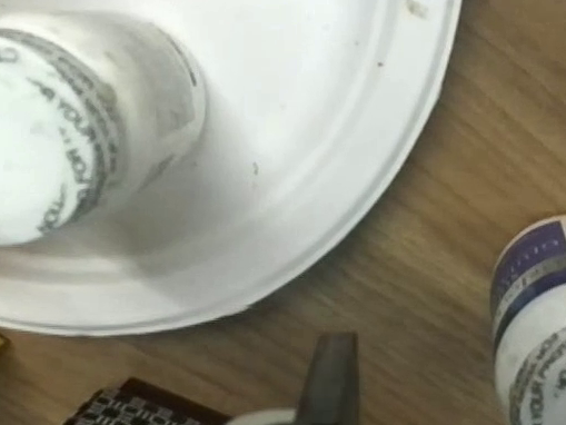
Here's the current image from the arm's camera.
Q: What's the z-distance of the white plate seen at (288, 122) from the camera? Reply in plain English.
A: The white plate seen at (288, 122) is at a depth of 0.233 m.
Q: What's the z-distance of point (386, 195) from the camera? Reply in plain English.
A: Point (386, 195) is at a depth of 0.235 m.
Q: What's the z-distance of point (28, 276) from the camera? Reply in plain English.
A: Point (28, 276) is at a depth of 0.248 m.
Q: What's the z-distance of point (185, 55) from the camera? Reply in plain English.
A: Point (185, 55) is at a depth of 0.227 m.
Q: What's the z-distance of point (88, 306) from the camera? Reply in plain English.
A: Point (88, 306) is at a depth of 0.243 m.
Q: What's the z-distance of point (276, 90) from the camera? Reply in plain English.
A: Point (276, 90) is at a depth of 0.233 m.
